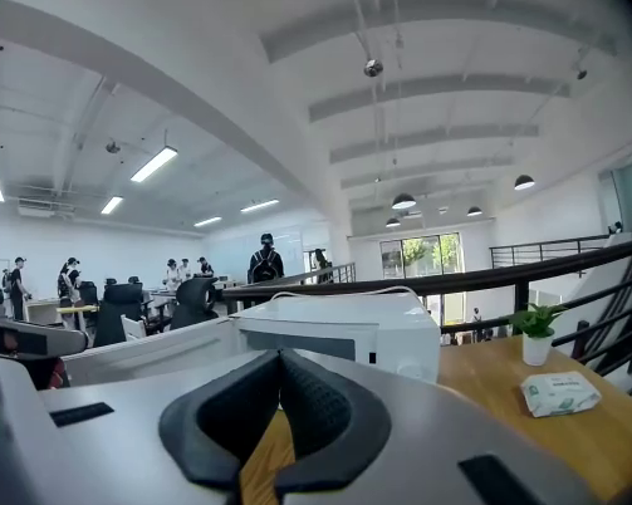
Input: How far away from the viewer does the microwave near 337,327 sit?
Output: 35 cm
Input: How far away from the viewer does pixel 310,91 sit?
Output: 256 cm
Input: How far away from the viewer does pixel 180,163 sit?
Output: 351 cm
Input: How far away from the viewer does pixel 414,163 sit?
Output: 503 cm
